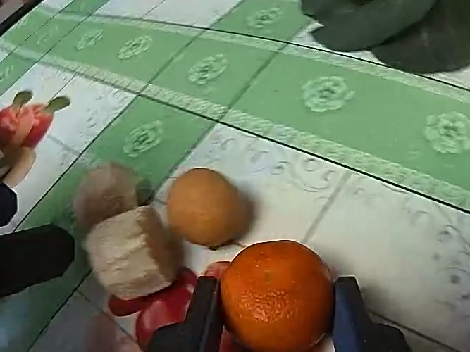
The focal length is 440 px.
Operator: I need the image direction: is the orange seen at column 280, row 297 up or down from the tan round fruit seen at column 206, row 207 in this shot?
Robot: Down.
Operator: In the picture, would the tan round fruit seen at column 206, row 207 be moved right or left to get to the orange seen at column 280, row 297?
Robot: Right.
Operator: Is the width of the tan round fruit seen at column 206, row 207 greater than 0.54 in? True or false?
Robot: True.
